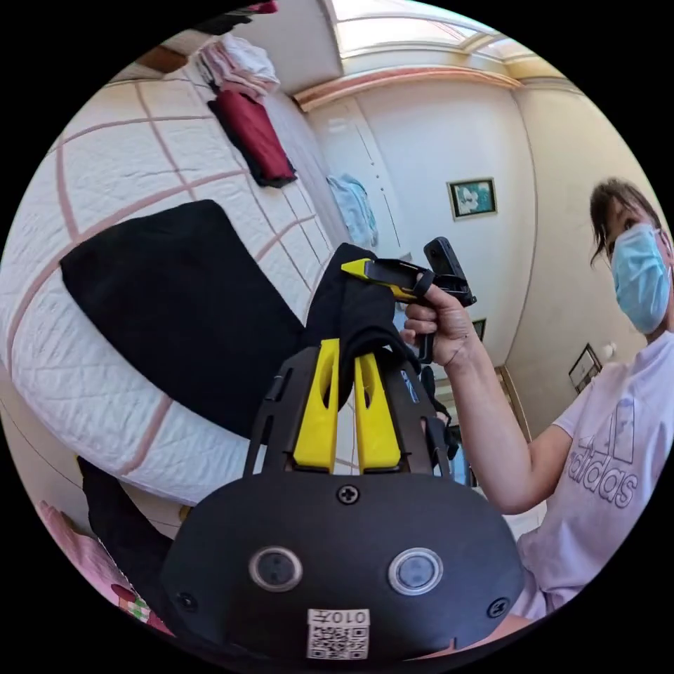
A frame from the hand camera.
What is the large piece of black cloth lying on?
It is lying on a bed with a white quilted cover.
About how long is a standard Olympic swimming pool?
50 metres
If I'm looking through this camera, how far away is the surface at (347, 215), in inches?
56.7 in
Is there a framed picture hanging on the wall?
Yes, there is.
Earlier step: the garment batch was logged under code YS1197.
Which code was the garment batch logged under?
YS1197
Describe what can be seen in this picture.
A gripper with yellow fingers is at a black garment in a bedroom, while a person in a face mask and a pale Adidas shirt holds another yellow-tipped gripper nearby.
